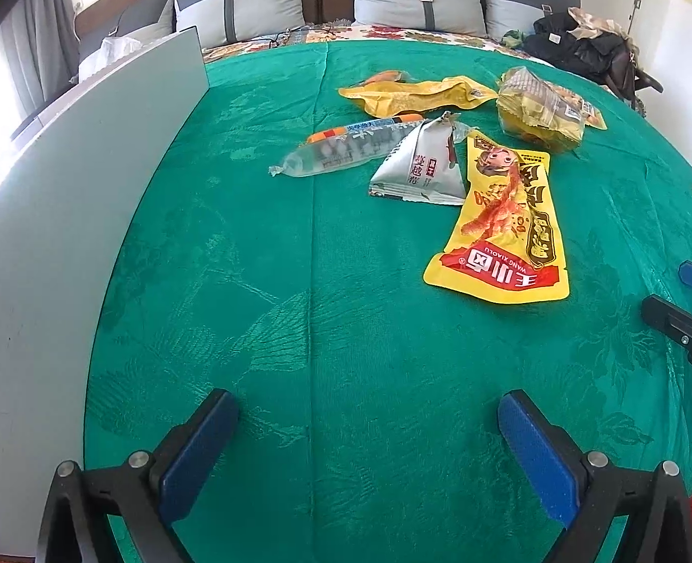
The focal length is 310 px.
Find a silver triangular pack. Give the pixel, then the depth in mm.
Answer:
[422,167], 155 mm

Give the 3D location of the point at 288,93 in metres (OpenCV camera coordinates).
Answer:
(-0.063, -0.199, 0.279)

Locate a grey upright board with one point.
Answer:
[61, 209]

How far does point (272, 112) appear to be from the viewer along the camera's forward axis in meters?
0.250

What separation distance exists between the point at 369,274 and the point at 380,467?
82 mm

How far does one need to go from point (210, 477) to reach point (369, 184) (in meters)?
0.169

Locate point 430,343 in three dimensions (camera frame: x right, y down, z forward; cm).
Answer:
(3.4, 2.5, 11.9)

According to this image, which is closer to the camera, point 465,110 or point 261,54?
point 465,110

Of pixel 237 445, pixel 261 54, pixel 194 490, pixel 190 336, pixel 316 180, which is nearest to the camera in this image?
pixel 194 490

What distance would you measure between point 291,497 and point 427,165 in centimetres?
16.5

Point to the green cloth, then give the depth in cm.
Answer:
(311, 285), 13.8 cm

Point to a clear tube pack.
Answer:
(336, 152)

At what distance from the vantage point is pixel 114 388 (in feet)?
0.367

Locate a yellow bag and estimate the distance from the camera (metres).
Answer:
(417, 94), 0.217 metres

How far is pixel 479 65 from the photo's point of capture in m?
0.357

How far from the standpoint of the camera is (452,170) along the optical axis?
0.159 metres

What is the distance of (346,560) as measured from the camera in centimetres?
7.3

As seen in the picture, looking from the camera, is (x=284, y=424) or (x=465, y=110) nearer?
(x=284, y=424)

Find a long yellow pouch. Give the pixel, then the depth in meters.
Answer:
(505,230), 0.135 meters

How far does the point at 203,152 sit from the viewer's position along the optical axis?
0.218 m

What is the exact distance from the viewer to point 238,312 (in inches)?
5.19

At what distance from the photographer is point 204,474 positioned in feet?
0.243

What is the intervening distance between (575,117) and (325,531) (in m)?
0.293
